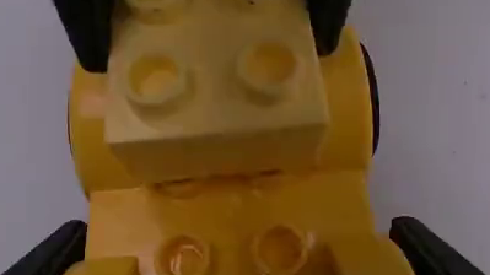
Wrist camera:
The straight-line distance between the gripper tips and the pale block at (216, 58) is 4 cm.
